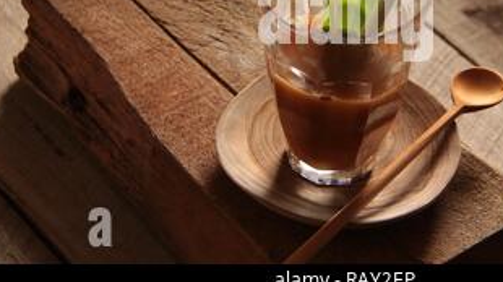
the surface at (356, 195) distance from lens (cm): 96.1
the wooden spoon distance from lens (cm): 100.0
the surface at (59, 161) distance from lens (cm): 108.1
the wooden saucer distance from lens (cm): 96.0
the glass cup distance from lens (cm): 93.3
